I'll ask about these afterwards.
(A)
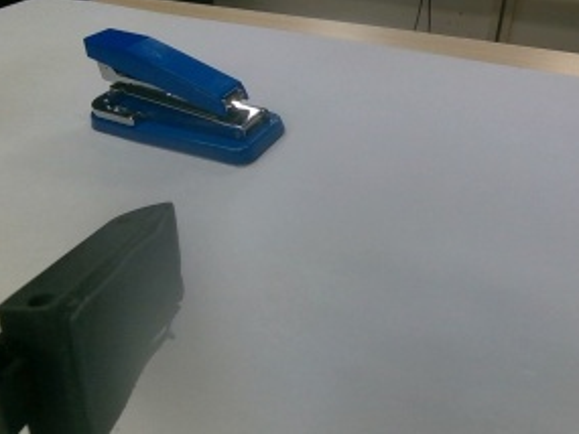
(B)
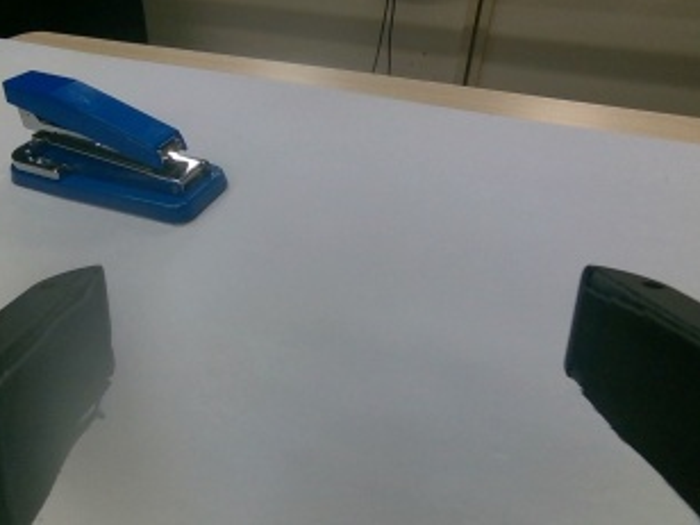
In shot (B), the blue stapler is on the left.
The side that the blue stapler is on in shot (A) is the left.
